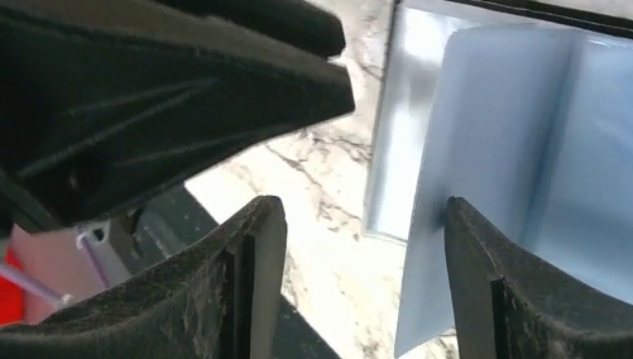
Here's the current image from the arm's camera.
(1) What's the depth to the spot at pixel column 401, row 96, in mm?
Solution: 211
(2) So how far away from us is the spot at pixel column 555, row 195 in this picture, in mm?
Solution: 169
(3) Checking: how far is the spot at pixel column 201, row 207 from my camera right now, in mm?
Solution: 372
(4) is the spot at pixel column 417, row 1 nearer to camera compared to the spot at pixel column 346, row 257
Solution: yes
